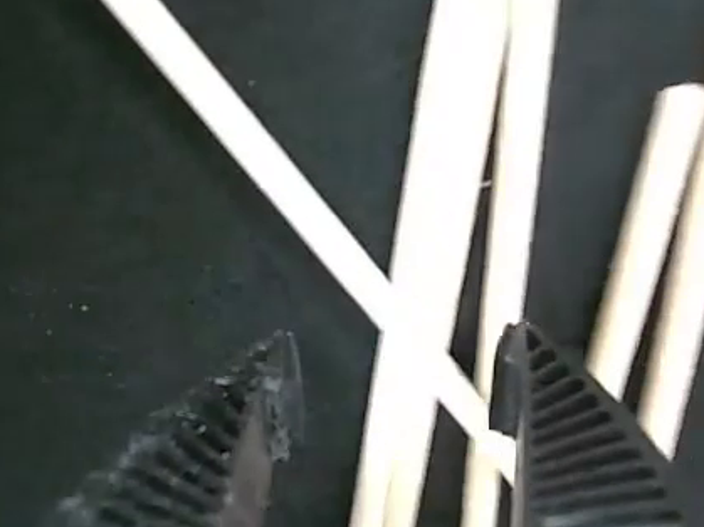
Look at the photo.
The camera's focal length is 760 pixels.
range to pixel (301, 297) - 4.9 inches
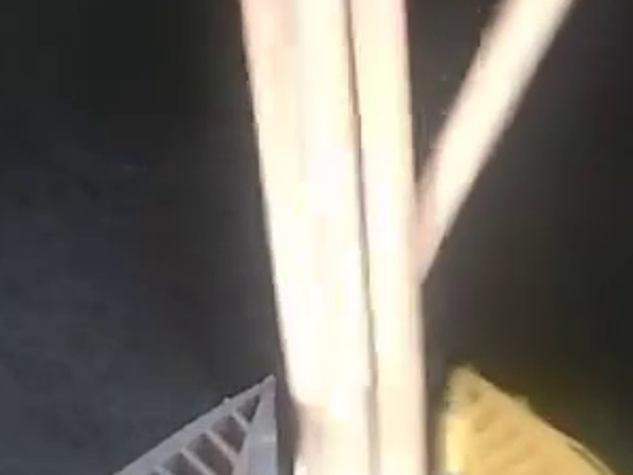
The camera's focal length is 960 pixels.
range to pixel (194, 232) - 5.7 inches
